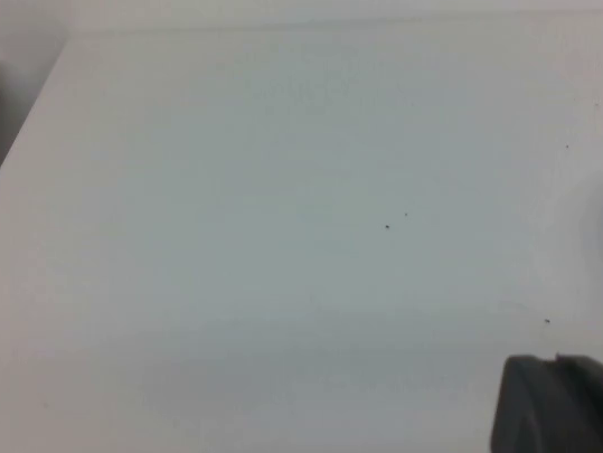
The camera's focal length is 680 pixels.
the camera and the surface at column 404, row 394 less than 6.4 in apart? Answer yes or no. No
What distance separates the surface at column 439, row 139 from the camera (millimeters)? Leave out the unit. 429
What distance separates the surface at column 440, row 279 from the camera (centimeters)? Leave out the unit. 33.0
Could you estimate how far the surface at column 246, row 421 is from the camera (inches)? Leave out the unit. 10.5
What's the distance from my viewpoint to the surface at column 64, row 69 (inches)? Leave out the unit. 20.1
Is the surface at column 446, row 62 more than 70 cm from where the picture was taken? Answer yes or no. No
